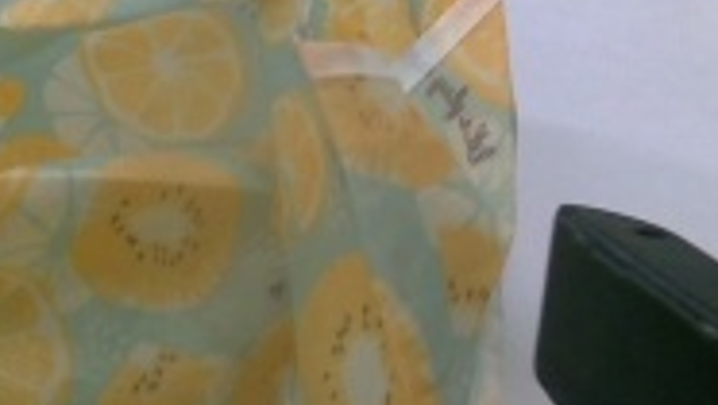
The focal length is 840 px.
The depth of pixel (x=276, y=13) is 221 mm.
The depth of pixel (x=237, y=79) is 223 mm.
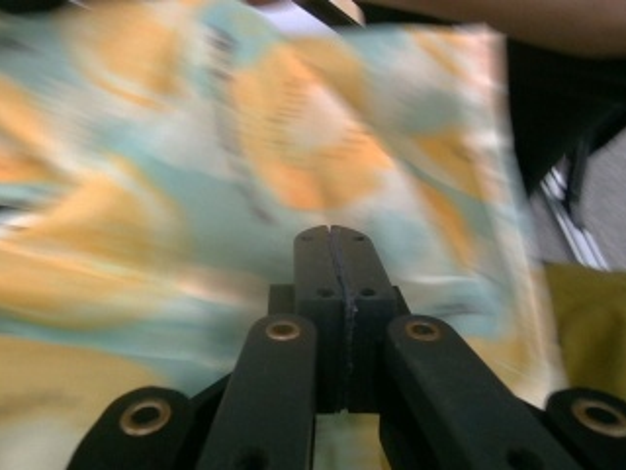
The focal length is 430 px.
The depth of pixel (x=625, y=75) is 288 mm.
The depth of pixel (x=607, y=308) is 282 mm.
